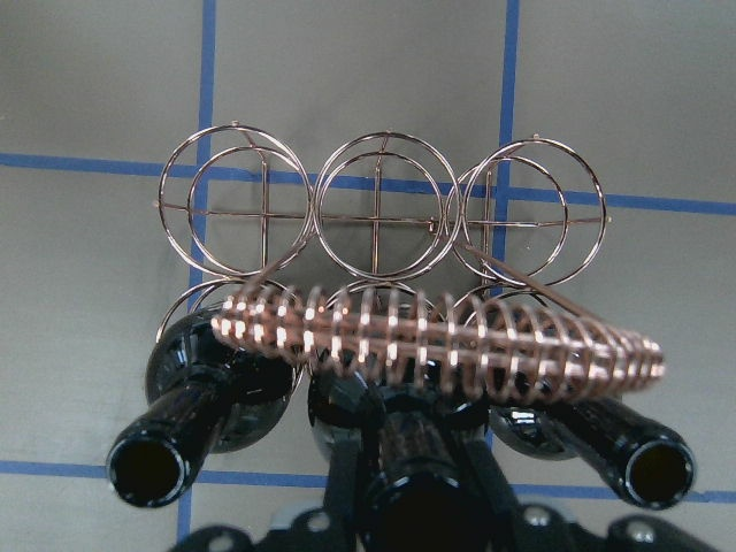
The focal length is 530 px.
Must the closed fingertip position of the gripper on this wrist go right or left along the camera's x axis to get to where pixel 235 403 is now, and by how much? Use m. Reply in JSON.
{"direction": "left", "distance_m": 0.072}

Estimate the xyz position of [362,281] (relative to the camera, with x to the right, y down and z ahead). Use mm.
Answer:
(-9, 7, 413)

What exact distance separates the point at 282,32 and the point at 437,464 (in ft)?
1.240

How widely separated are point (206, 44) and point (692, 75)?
1.278ft

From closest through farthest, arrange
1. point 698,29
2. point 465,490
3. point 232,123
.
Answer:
point 465,490 < point 232,123 < point 698,29

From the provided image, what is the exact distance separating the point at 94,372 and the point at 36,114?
8.03 inches

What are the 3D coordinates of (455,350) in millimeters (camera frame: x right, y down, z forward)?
(16, 15, 106)

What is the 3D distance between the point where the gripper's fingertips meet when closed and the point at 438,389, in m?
0.037

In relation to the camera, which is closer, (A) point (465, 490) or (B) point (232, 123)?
(A) point (465, 490)

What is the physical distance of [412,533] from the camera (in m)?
0.120

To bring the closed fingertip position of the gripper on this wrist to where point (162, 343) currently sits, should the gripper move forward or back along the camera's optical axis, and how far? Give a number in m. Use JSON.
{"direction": "forward", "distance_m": 0.099}

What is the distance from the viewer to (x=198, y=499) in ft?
1.384

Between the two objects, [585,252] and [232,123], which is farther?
[585,252]

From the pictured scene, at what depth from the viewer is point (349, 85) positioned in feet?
1.367

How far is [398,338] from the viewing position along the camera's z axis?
0.352 ft

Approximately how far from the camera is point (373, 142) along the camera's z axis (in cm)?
41.8

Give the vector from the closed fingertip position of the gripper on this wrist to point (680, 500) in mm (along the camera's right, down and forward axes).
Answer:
(89, 15, 13)

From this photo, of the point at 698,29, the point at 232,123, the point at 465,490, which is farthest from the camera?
the point at 698,29

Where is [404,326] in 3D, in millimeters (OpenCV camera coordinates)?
(6, 11, 106)

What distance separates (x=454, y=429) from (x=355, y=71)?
12.22 inches

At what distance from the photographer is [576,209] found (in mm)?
428

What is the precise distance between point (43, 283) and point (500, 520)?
41.5cm

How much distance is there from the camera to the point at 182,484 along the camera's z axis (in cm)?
16.8

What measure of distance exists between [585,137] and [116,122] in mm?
369

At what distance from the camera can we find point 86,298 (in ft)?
1.354

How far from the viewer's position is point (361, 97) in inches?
16.43
